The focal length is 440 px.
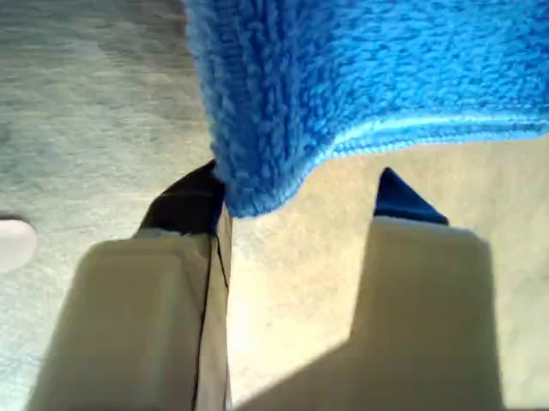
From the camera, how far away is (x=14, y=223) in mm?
93
